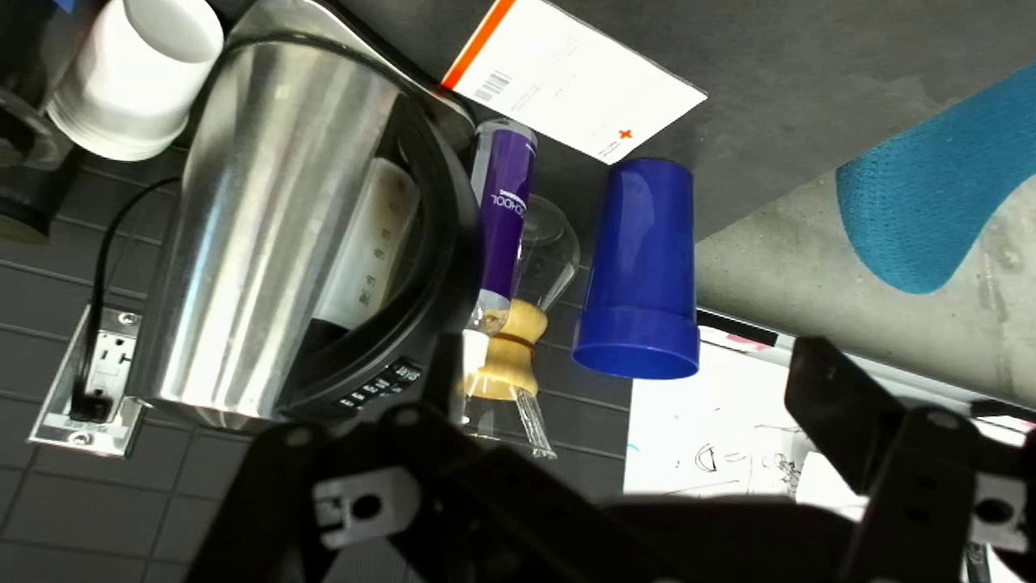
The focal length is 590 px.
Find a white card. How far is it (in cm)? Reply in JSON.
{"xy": [579, 82], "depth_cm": 37.6}
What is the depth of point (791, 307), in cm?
93.4
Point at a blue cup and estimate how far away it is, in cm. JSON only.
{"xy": [639, 266], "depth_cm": 40.4}
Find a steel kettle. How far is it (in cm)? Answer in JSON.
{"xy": [243, 219], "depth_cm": 33.3}
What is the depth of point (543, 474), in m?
0.09
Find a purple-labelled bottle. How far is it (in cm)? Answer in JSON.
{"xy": [508, 202], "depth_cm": 39.9}
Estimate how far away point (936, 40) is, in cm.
30.9
